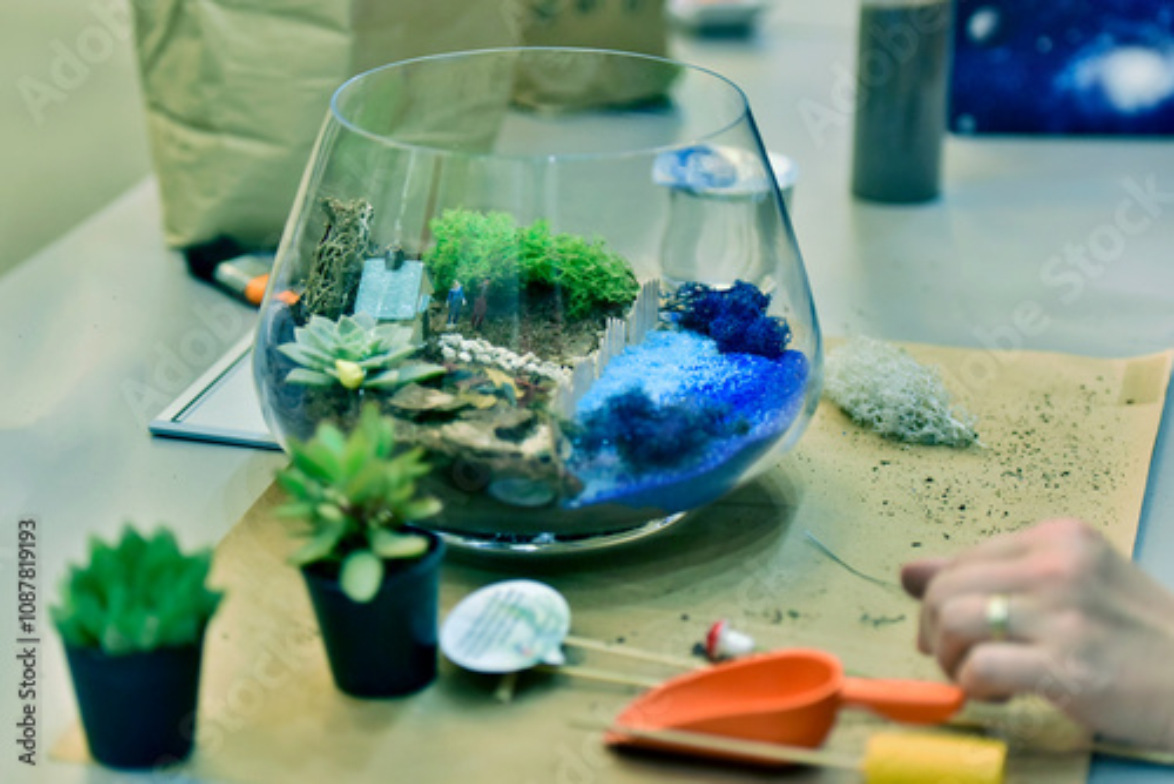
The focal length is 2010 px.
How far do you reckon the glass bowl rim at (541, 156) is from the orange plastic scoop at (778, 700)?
24.0 cm
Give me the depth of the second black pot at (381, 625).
75.5 cm
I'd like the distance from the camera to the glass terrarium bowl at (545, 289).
83.3 cm
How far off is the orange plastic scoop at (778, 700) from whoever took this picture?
74.3 cm
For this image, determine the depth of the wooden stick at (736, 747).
73.3 cm
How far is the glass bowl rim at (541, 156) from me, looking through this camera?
81.7 cm
